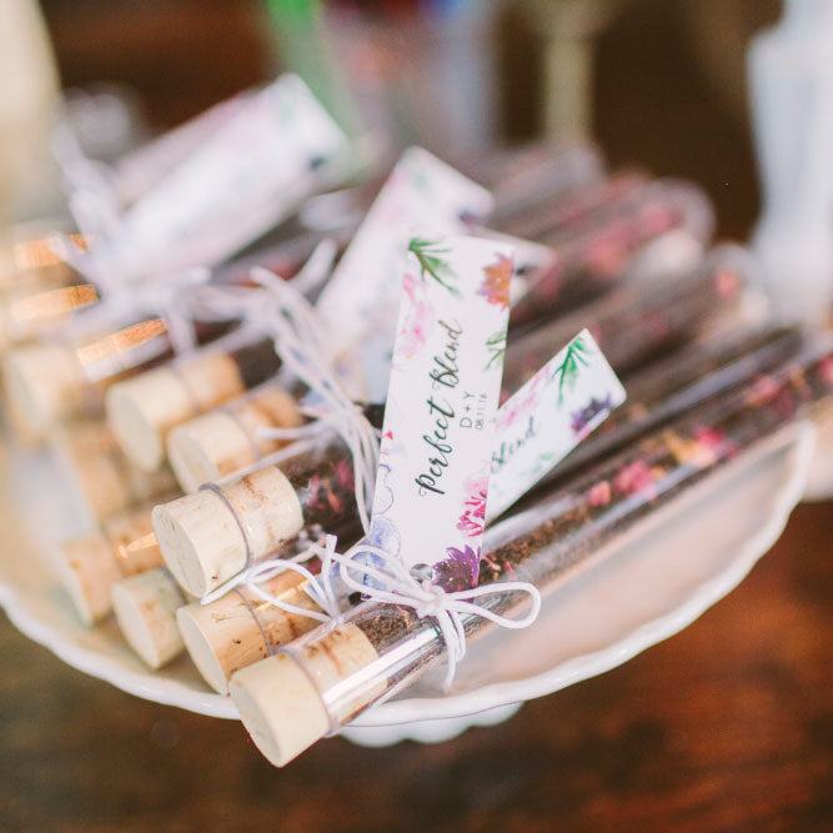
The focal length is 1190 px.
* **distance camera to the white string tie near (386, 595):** 0.219 meters.
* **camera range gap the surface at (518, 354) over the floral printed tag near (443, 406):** 0.038 meters.
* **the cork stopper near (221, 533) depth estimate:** 0.222 meters.
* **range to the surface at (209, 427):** 0.245 meters.
